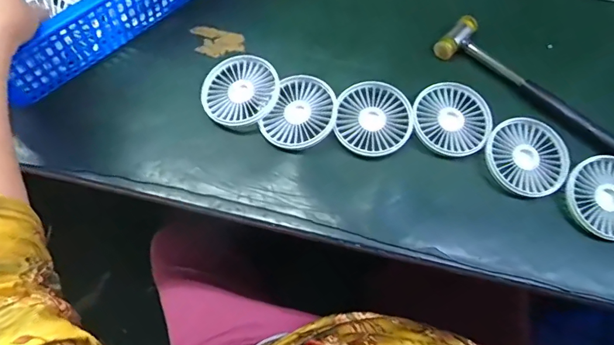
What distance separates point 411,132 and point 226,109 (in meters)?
0.209

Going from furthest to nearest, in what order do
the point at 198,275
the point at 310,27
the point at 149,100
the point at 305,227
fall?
the point at 198,275, the point at 310,27, the point at 149,100, the point at 305,227

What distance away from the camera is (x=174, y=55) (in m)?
0.528

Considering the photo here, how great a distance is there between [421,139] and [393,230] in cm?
11.2

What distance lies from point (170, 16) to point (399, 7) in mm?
291

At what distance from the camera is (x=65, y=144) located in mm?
481

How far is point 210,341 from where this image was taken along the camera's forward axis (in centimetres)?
57.5

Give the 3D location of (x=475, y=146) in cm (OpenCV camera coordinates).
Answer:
(18.7, -2.9, 48.7)

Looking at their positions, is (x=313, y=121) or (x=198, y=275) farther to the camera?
(x=198, y=275)

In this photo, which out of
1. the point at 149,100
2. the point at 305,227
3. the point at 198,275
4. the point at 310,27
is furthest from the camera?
the point at 198,275

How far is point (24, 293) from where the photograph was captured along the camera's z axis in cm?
29.1

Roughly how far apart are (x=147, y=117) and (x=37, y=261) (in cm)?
21.9

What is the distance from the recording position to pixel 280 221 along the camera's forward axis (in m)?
0.459

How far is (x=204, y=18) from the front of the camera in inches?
21.64

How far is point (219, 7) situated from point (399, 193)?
12.63 inches

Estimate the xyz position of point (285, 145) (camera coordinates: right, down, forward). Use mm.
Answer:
(-24, -29, 475)

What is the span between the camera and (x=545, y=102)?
51.0cm

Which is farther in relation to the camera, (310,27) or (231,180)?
(310,27)

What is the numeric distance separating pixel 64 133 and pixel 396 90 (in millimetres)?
373

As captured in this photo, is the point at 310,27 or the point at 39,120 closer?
the point at 39,120

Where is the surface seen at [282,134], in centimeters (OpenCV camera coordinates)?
(-2.7, -4.2, 48.2)

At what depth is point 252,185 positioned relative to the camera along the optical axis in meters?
0.470

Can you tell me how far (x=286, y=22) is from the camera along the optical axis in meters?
0.550
